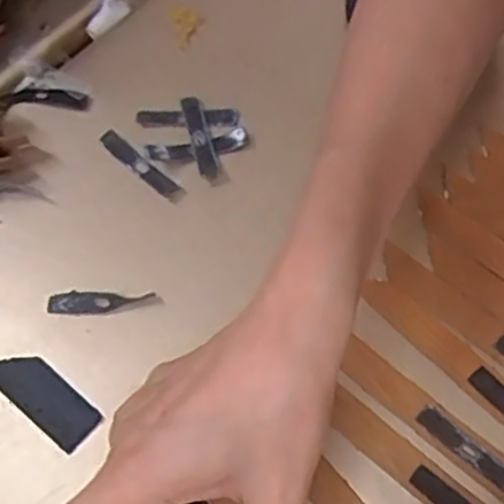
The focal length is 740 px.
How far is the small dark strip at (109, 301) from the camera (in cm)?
36.0
